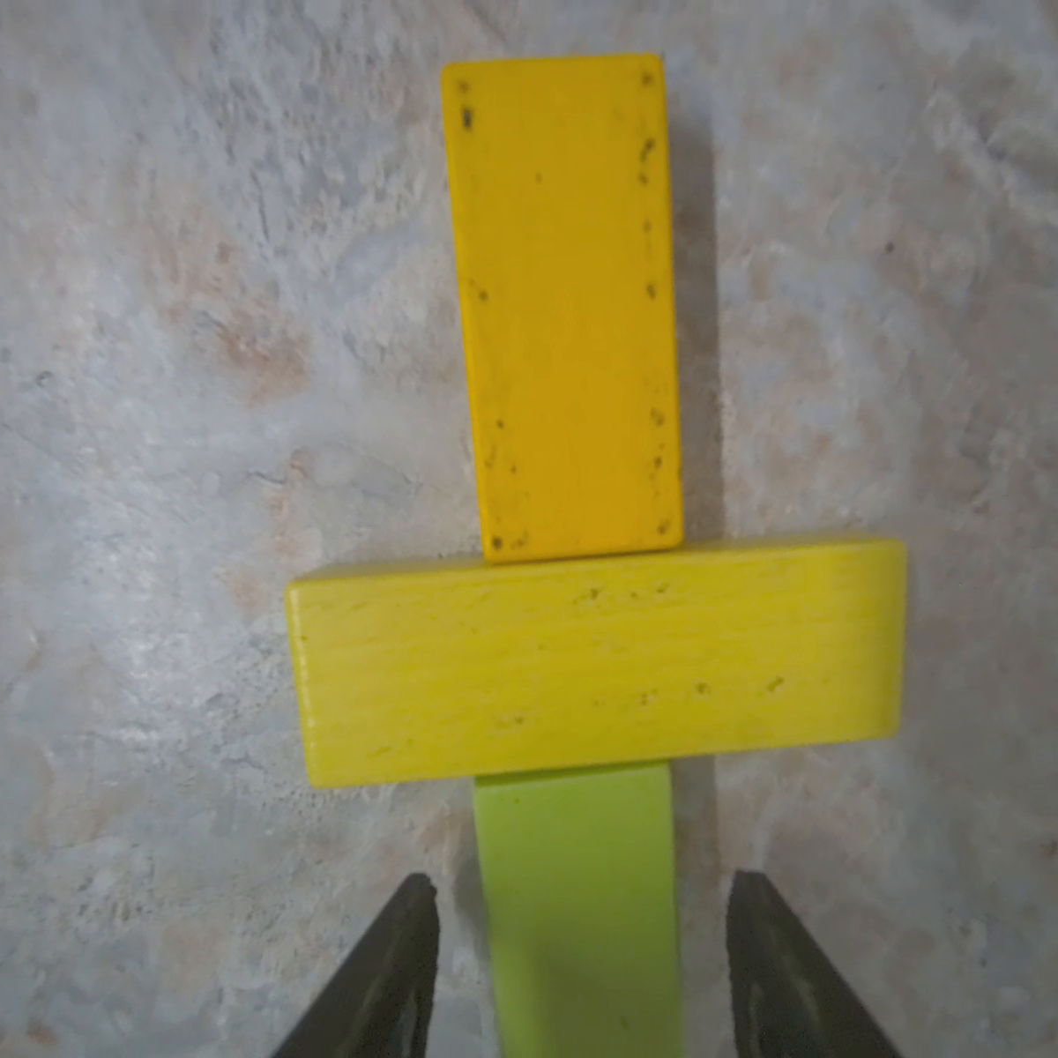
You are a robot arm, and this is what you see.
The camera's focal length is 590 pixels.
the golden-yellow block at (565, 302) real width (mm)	30
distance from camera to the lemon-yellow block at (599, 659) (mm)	91
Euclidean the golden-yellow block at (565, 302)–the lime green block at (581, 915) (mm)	88
